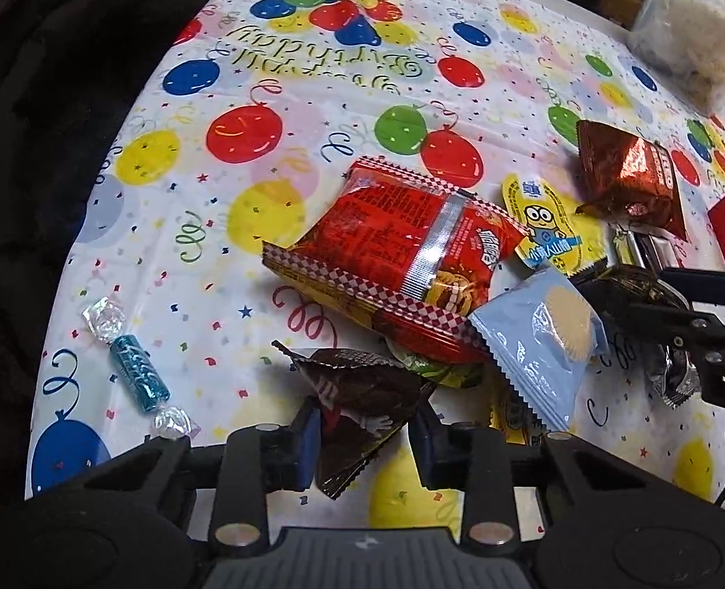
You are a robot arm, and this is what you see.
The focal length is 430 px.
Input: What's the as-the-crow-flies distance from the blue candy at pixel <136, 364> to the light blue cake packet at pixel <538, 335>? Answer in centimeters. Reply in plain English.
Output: Somewhere around 16.5 cm.
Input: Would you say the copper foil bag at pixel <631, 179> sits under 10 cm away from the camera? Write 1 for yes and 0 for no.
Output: 0
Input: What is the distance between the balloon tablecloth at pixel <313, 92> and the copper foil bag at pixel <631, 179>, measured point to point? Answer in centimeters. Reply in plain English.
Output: I get 21.8 cm.
